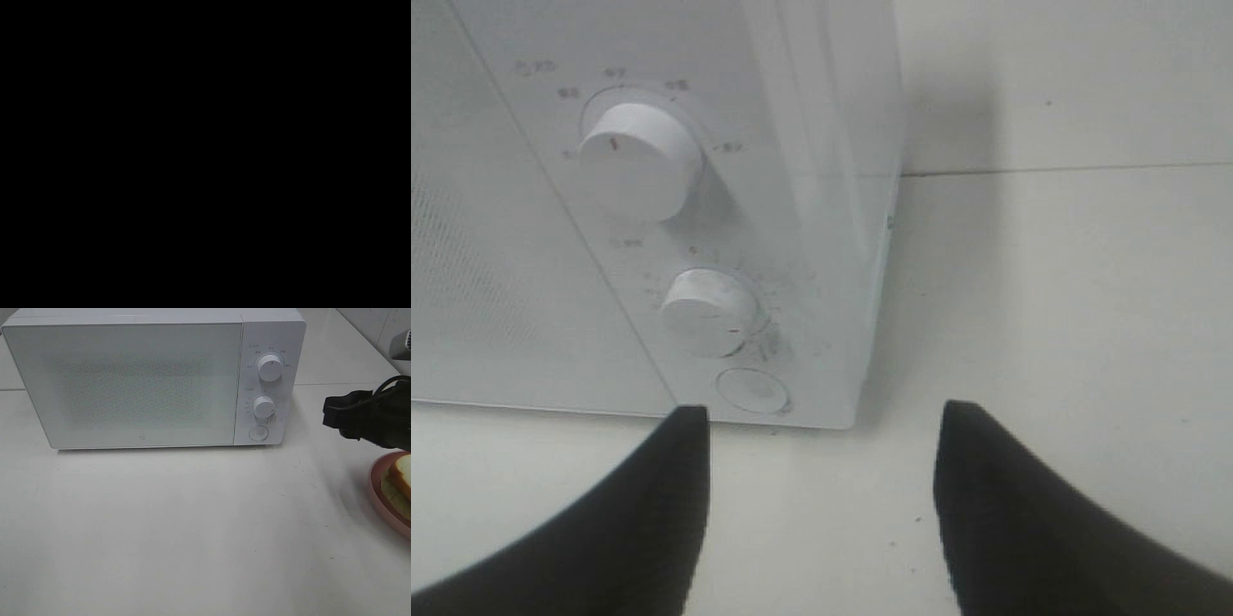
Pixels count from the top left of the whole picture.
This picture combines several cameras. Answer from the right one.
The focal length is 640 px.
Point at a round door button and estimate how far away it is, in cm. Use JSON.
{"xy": [754, 389], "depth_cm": 30.9}
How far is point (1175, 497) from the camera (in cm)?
28.8
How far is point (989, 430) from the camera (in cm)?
10.4
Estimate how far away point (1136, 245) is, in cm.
41.4
